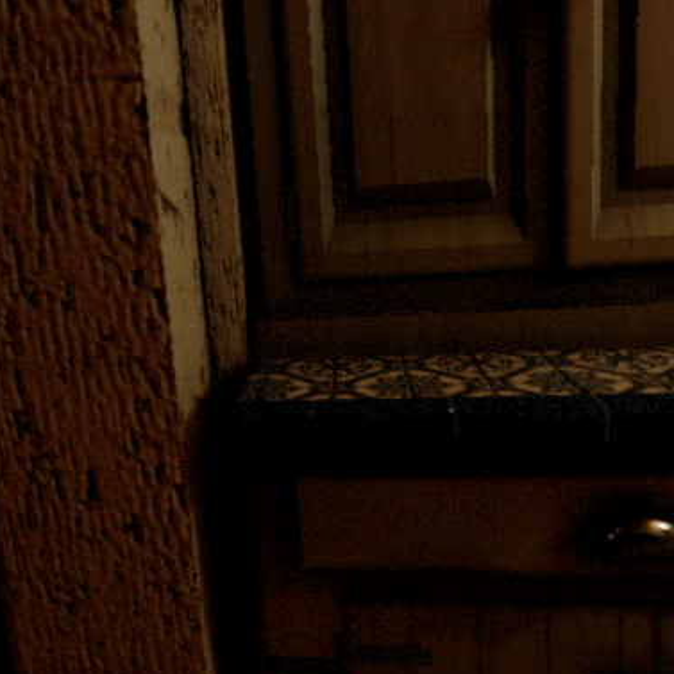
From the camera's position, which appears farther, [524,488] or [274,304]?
[274,304]

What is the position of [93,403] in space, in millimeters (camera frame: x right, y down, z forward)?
(-245, 64, 559)

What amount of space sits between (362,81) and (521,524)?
481 mm

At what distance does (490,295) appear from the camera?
70cm

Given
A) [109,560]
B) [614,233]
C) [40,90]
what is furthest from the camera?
[614,233]

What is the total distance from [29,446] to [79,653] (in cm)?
24

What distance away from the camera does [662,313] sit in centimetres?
69

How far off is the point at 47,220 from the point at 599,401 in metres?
0.54

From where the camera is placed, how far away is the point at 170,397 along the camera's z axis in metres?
0.56

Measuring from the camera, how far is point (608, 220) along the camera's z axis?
26.0 inches

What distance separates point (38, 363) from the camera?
0.55m

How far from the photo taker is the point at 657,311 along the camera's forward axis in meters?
0.68

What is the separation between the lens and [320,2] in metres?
0.61

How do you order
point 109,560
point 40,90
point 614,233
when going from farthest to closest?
1. point 614,233
2. point 109,560
3. point 40,90

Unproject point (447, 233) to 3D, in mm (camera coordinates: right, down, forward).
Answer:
(126, -125, 677)

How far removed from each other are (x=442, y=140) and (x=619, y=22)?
0.21 meters

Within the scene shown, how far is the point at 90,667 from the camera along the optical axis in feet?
2.12

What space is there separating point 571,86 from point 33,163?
1.82ft

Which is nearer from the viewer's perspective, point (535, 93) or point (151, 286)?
point (151, 286)

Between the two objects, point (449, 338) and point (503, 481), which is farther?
point (449, 338)

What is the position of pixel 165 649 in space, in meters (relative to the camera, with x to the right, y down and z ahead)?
(-0.19, 0.33, 0.63)

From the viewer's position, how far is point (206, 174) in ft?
2.08

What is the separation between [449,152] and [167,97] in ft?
1.04
